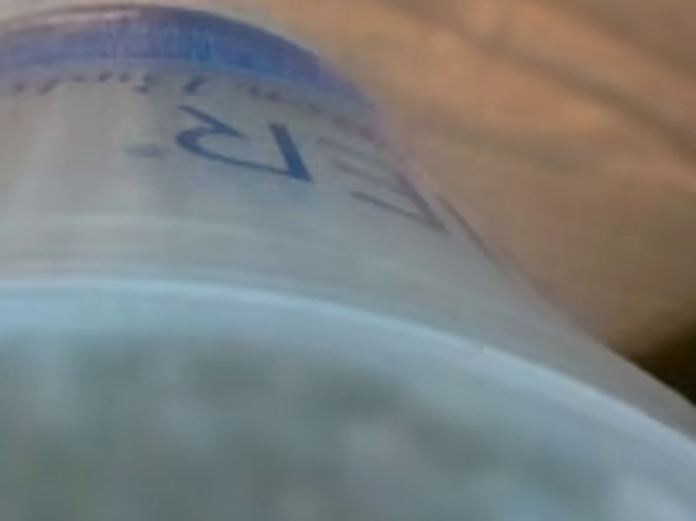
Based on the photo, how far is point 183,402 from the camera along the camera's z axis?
0.047 metres

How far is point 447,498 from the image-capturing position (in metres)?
0.050

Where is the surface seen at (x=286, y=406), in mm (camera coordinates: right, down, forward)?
(-3, 6, 48)

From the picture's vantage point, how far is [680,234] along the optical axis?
29.2cm

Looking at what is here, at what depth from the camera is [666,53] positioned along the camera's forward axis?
0.908 feet

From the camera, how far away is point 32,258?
0.047m

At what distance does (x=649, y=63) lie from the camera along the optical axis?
27.7 cm

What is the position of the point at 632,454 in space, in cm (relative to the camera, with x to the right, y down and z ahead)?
(1.1, 0.8, 5.2)

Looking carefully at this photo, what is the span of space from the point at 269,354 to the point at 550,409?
0.040ft

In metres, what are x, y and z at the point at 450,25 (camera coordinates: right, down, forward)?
(0.023, -0.054, 0.265)

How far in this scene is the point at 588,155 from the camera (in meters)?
0.281

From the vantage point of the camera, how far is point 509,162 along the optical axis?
27.9cm

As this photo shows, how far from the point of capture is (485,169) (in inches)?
10.95
